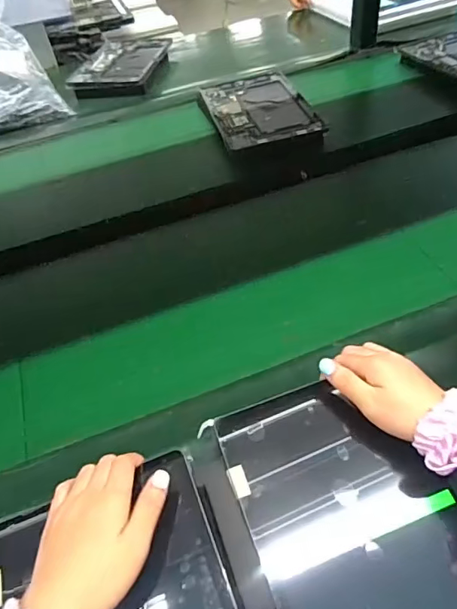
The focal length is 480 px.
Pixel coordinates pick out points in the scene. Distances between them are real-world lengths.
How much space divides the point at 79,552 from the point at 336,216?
2.177 ft

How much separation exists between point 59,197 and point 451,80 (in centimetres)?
75.2

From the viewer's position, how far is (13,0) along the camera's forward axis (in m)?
1.05

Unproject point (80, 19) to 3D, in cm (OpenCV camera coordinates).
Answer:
(-37.3, -72.4, 120.4)

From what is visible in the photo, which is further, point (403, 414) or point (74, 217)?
point (74, 217)

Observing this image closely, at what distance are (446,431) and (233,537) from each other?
6.98 inches

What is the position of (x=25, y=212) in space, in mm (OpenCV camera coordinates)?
(-308, -141, 733)

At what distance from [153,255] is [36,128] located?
0.38 meters

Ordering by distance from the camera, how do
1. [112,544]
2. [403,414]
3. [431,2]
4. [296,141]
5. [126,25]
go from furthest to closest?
[126,25] > [431,2] > [296,141] > [403,414] > [112,544]

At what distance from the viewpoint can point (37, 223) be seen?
748mm

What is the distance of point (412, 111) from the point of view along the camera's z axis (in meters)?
1.00

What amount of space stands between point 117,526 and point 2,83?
94.7 cm

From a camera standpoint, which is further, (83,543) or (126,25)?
(126,25)

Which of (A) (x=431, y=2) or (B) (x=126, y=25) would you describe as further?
(B) (x=126, y=25)

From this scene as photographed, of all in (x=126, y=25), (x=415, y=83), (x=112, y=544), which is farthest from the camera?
(x=126, y=25)

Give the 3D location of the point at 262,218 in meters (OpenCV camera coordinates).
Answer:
(0.059, -0.149, 0.822)

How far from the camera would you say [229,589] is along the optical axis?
0.35 metres

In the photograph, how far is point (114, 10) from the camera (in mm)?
1238

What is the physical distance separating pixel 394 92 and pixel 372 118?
7.8 cm

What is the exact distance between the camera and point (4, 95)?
92.6cm

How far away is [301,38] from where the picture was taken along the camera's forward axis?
4.286ft

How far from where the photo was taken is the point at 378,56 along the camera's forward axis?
3.264ft

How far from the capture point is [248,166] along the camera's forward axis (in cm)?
78.6
